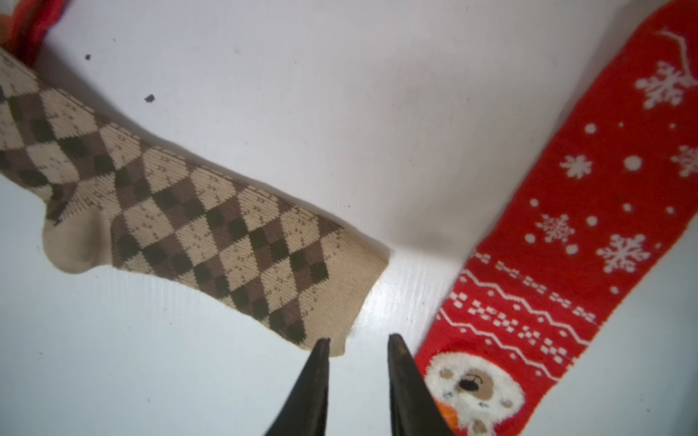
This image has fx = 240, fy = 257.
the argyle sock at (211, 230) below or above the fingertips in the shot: above
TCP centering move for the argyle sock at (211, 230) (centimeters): 9 left and 1 up
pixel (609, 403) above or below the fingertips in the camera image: below
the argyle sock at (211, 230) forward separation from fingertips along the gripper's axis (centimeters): 7
